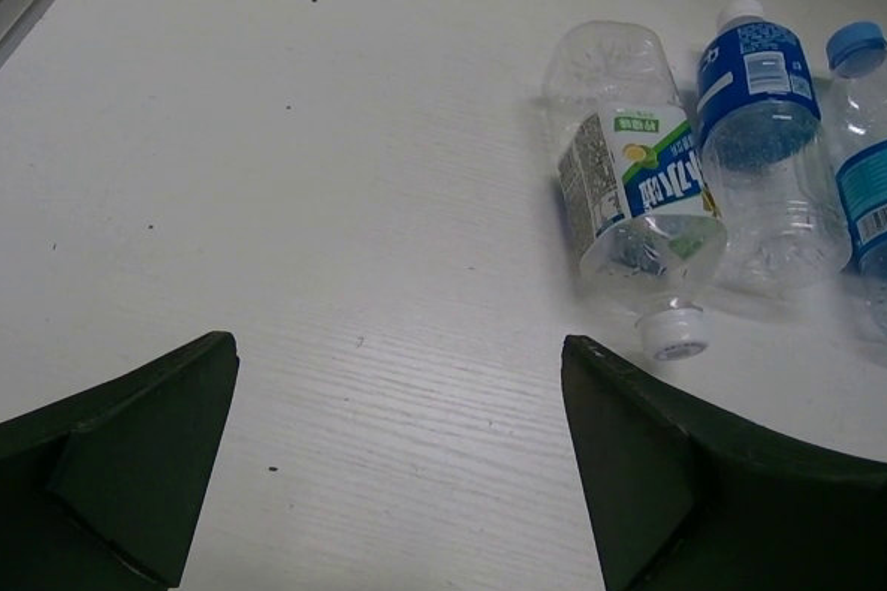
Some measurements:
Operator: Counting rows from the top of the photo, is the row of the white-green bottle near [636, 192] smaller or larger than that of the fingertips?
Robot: The row number is smaller for the white-green bottle near [636, 192].
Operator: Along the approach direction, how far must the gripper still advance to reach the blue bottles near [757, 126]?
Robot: Around 7.9 inches to go.
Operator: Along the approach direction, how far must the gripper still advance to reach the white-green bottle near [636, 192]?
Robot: Around 5.1 inches to go.
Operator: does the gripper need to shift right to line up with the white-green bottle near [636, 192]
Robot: yes
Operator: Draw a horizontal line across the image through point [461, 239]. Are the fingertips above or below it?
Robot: The fingertips appear below point [461, 239] in the image.
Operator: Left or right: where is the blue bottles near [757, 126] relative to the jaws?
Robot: Right, no doubt.
